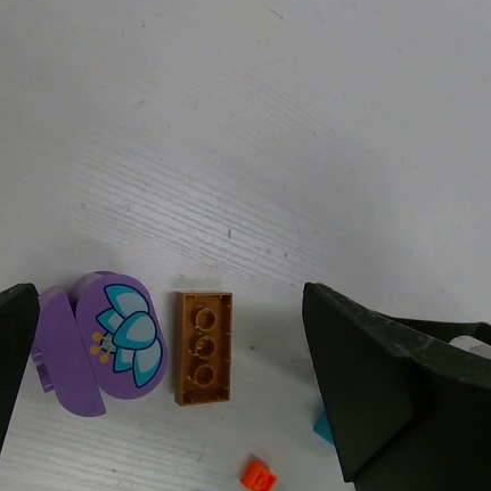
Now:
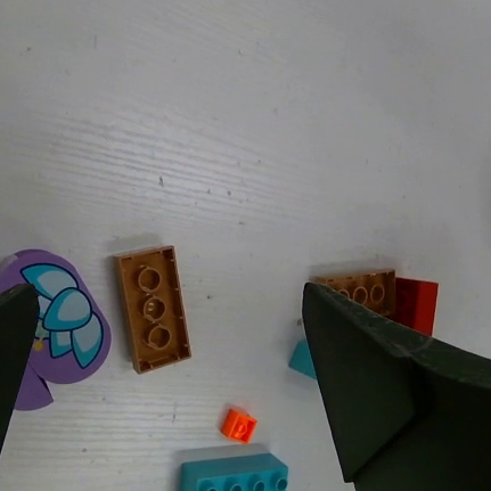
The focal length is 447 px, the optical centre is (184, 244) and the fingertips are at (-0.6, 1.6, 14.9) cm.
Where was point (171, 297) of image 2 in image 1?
[221, 340]
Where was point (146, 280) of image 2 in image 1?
[202, 320]
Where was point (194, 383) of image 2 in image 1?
[225, 427]
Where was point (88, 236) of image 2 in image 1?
[158, 270]
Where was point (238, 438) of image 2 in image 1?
out of view
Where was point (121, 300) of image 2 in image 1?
[176, 333]
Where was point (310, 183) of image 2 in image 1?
[358, 261]
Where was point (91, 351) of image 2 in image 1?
[148, 373]
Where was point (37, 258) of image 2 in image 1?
[119, 279]
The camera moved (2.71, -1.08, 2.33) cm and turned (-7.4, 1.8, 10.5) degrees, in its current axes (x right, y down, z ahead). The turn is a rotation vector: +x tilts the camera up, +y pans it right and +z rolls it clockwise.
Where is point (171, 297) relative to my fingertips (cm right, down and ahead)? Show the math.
Same point in image 1: (221, 340)
Lens distortion: small
Corrected for the turn = (221, 340) rotated by (7.4, -1.8, -10.5) degrees = (218, 274)
Shift in x = 218 - 171 = 47 px
Pixels from centre = 218 - 184 = 34 px
Depth = (focal length * move right - pixels from centre * move ahead) / shift = (447 * 2.71 - 34 * 2.33) / 47 = (1211.37 - 79.22) / 47 = 1132.15 / 47 = 24.1 cm
Right of the camera = (x - centre x) * depth / focal length = (171 - 184) * 24.1 / 447 = -0.7 cm
Down from the camera = (y - centre y) * depth / focal length = (297 - 244) * 24.1 / 447 = 2.9 cm
From the fingertips = (right, down, depth) - fingertips = (-0.7, 2.9, 24.1) - (-0.6, 1.6, 14.9) = (-0.1, 1.3, 9.2) cm
Between the fingers? no
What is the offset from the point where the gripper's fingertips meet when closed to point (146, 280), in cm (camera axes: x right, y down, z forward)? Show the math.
Same point in image 1: (202, 320)
Lens distortion: small
Corrected for the turn = (202, 320) rotated by (7.4, -1.8, -10.5) degrees = (196, 259)
Shift in x = 196 - 146 = 50 px
Pixels from centre = 196 - 184 = 12 px
Depth = (focal length * move right - pixels from centre * move ahead) / shift = (447 * 2.71 - 12 * 2.33) / 50 = (1211.37 - 27.96) / 50 = 1183.41 / 50 = 23.7 cm
Right of the camera = (x - centre x) * depth / focal length = (146 - 184) * 23.7 / 447 = -2.0 cm
Down from the camera = (y - centre y) * depth / focal length = (280 - 244) * 23.7 / 447 = 1.9 cm
From the fingertips = (right, down, depth) - fingertips = (-2.0, 1.9, 23.7) - (-0.6, 1.6, 14.9) = (-1.4, 0.3, 8.8) cm
Between the fingers? no
